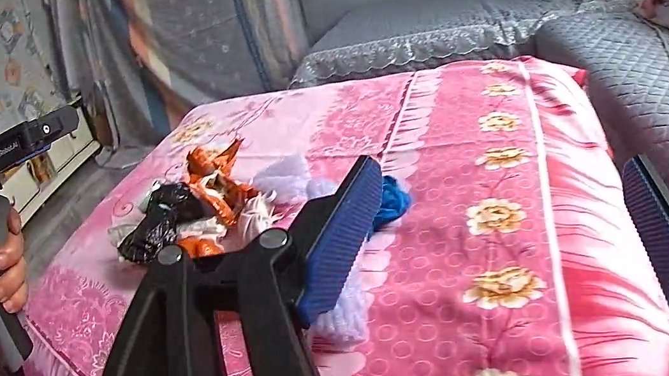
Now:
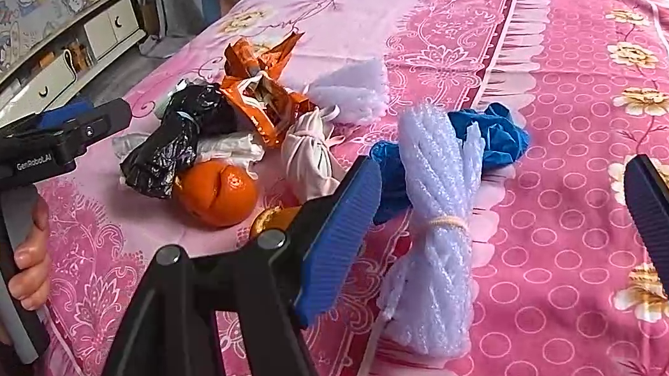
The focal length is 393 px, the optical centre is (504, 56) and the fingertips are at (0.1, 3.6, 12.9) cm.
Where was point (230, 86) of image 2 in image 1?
[195, 182]
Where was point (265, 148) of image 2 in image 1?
[226, 227]
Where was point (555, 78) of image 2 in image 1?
[434, 151]
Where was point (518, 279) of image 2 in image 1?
[400, 290]
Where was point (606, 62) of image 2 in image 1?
[475, 132]
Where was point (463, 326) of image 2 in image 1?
[364, 323]
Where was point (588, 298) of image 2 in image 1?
[444, 297]
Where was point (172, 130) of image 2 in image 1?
[156, 218]
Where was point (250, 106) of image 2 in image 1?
[211, 195]
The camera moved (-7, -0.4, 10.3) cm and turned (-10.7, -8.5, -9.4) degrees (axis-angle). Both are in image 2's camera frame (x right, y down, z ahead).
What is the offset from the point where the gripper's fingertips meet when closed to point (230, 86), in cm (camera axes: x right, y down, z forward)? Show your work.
Match in image 1: (195, 182)
Lens distortion: too large to triangulate
Estimated depth ≈ 23.9 cm
Right of the camera ≈ -20.3 cm
Down from the camera ≈ 2.3 cm
From the fingertips = (right, down, depth) - fingertips = (-20.3, 2.3, 23.9) - (0.1, 3.6, 12.9) = (-20.4, -1.3, 11.0) cm
Between the fingers? no
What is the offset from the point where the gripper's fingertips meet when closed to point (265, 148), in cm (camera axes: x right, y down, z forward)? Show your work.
Match in image 1: (226, 227)
Lens distortion: too large to triangulate
Estimated depth ≈ 27.2 cm
Right of the camera ≈ -19.5 cm
Down from the camera ≈ 7.6 cm
From the fingertips = (right, down, depth) - fingertips = (-19.5, 7.6, 27.2) - (0.1, 3.6, 12.9) = (-19.6, 4.0, 14.3) cm
Between the fingers? no
